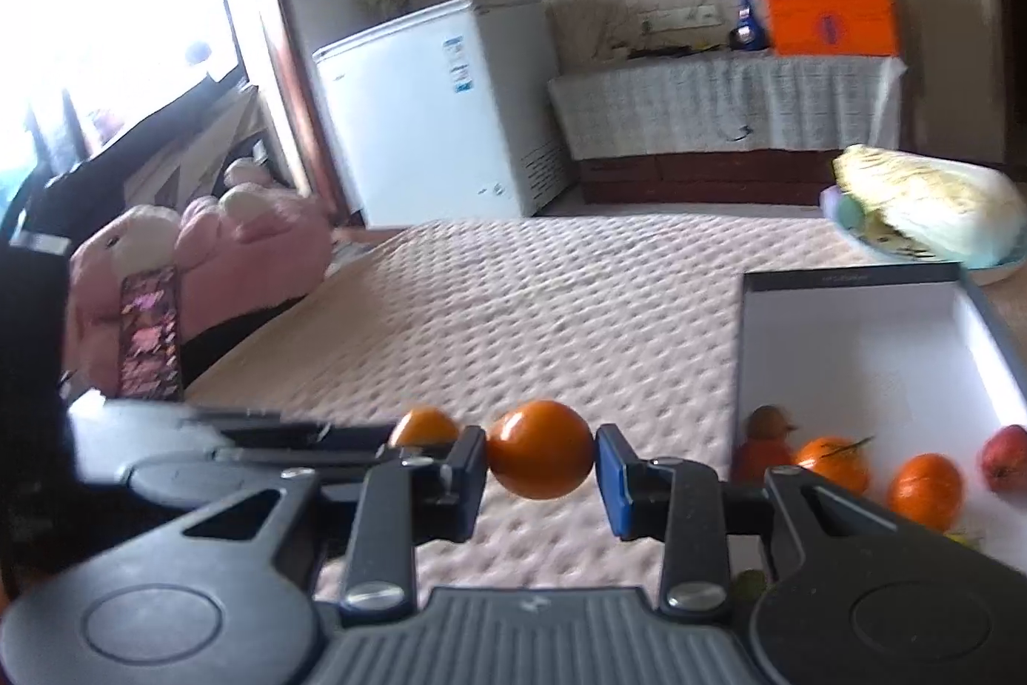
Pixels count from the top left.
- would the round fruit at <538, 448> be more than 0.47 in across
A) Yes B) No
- A
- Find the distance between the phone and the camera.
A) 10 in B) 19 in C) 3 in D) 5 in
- B
